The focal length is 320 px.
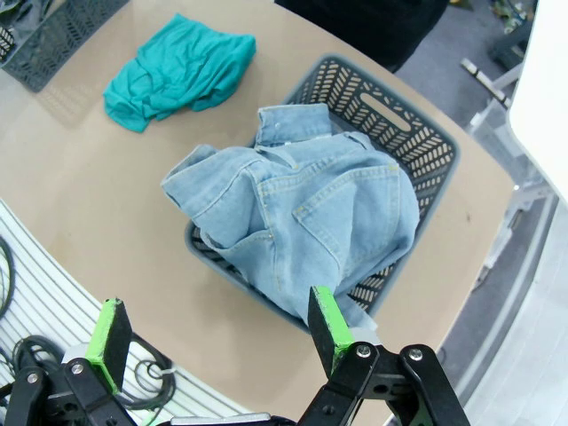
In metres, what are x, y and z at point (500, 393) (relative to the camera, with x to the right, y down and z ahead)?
(0.994, 0.798, 1.091)

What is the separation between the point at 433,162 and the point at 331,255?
0.236 meters

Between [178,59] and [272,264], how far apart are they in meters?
0.377

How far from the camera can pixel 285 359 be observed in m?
0.441

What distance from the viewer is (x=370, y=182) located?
321 millimetres

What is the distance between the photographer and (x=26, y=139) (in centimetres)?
44.1

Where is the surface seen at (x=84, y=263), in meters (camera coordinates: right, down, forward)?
(-0.308, 0.066, 0.430)

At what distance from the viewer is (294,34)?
0.506m

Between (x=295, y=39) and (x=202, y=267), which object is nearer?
(x=202, y=267)

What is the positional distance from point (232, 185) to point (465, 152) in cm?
44.2

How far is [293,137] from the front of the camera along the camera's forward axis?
0.367m

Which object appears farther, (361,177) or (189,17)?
(189,17)

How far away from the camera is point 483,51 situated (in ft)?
5.242

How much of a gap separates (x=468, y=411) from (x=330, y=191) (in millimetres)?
1554

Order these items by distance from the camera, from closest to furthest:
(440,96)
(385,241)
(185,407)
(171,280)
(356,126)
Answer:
(385,241) → (171,280) → (356,126) → (185,407) → (440,96)

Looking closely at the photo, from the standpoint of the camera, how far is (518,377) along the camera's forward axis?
41.45 inches

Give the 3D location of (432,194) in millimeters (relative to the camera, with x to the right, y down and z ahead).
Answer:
(183, -31, 370)

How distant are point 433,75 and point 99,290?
1790mm

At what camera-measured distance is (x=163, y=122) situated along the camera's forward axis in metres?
0.467

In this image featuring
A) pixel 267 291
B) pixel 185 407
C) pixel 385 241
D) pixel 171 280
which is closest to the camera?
pixel 267 291

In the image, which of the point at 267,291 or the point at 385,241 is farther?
the point at 385,241

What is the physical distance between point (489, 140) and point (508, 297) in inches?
33.13

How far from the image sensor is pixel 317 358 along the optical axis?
1.460 feet
